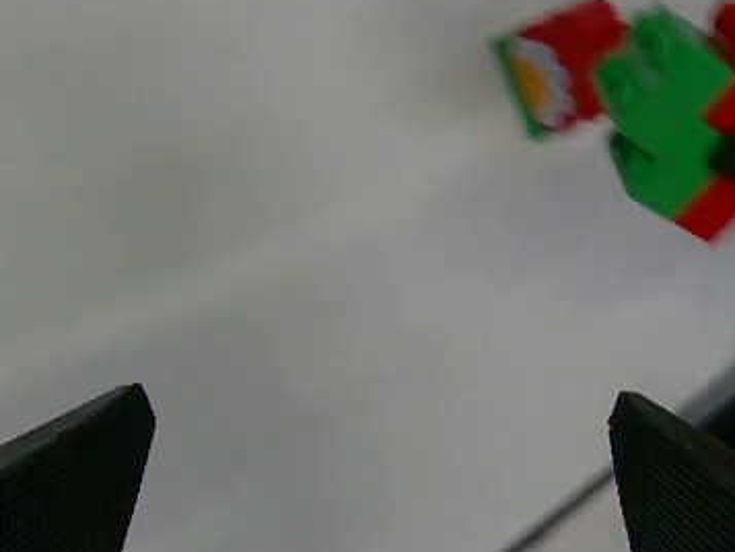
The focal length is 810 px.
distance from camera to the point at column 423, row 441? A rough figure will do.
42 cm
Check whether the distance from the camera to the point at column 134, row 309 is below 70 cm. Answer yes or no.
yes
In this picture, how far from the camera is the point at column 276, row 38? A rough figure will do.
39 cm
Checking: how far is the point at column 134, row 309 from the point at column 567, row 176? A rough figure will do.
27 cm
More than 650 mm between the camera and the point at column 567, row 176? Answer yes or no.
no
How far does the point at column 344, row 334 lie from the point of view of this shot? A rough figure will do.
40 cm
